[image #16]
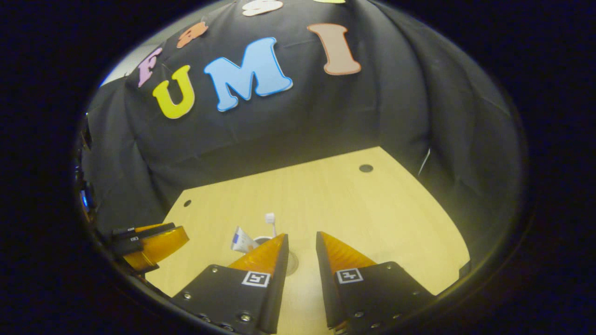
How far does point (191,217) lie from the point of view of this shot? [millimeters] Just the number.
564
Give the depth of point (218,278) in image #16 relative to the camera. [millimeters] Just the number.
62
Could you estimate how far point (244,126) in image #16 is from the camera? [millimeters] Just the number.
561
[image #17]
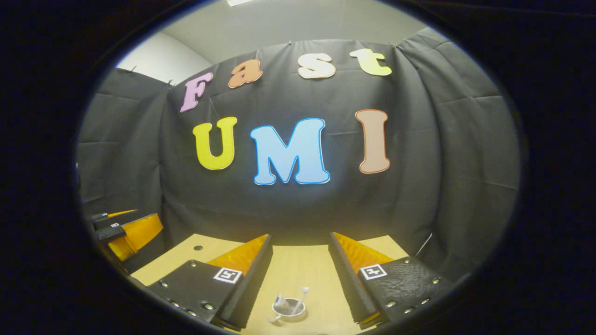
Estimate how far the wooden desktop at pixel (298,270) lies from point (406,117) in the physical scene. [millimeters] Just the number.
873
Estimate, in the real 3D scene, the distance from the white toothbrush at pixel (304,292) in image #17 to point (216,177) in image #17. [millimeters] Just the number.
688
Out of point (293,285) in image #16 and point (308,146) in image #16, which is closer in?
point (293,285) in image #16
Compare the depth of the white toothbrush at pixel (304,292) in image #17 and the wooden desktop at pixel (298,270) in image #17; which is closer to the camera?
white toothbrush
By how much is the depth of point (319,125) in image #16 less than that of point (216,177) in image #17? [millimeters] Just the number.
153
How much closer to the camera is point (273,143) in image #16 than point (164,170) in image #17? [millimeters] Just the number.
150
